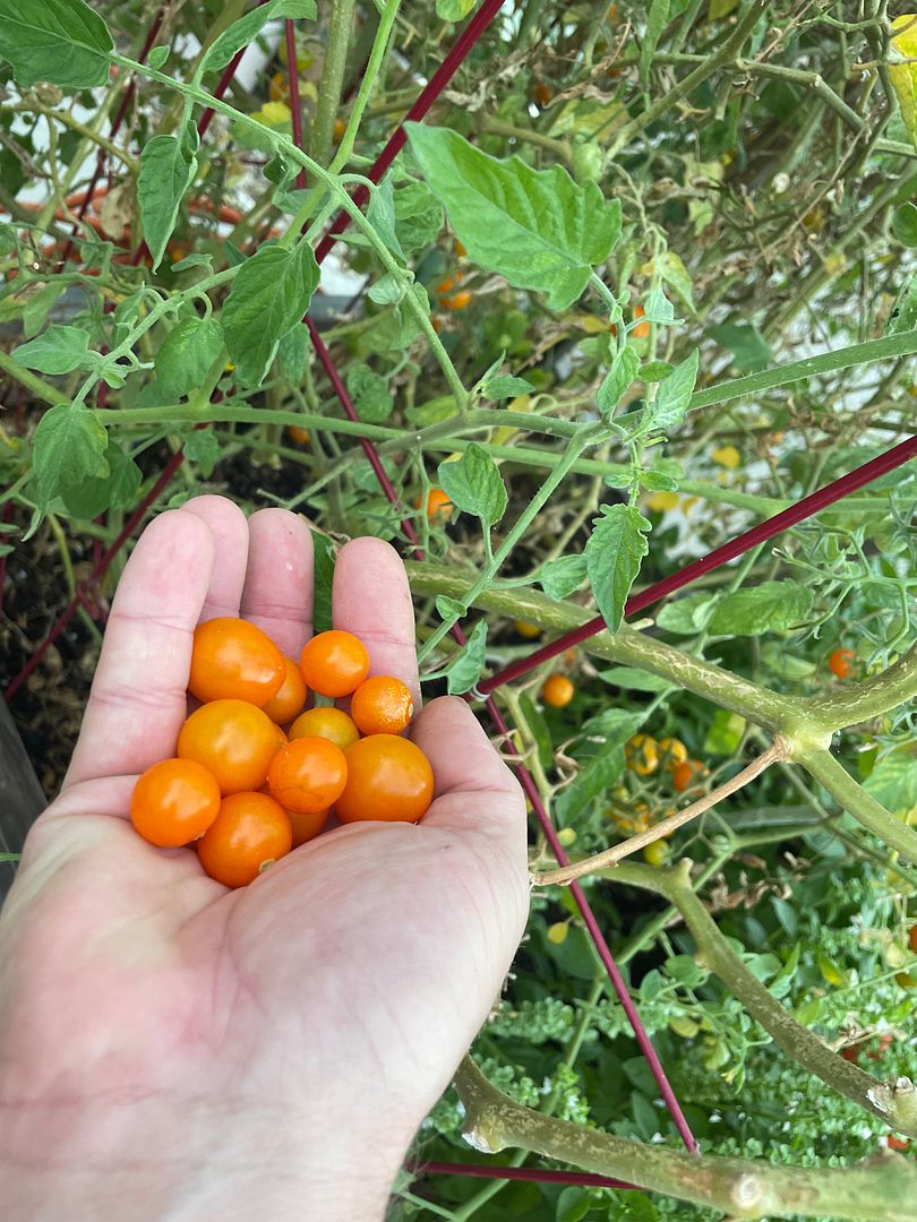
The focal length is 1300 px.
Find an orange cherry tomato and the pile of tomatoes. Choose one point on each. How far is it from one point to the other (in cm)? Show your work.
Orange cherry tomato: pixel (230, 743), depth ≈ 30.6 cm
Pile of tomatoes: pixel (277, 765), depth ≈ 30.1 cm
Gap across the image ≈ 1.3 cm
Depth gap = 30.6 - 30.1 = 0.5 cm
Distance = √(gap across the image² + depth gap²) = √(1.3² + 0.5²) = 1.4 cm
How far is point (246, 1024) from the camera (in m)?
0.274
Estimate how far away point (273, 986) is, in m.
0.275
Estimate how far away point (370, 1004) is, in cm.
27.4
